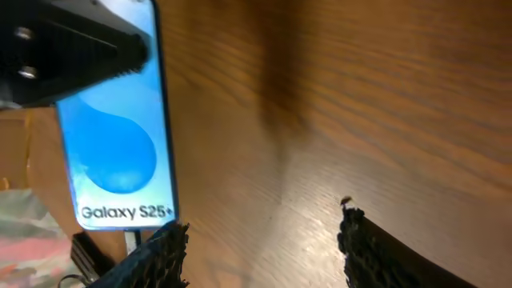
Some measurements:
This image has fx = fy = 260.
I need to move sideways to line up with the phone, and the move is 9.1 cm to the left.
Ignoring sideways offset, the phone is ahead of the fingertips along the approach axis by 8.7 cm.
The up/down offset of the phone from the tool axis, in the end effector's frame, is 1.5 cm up.
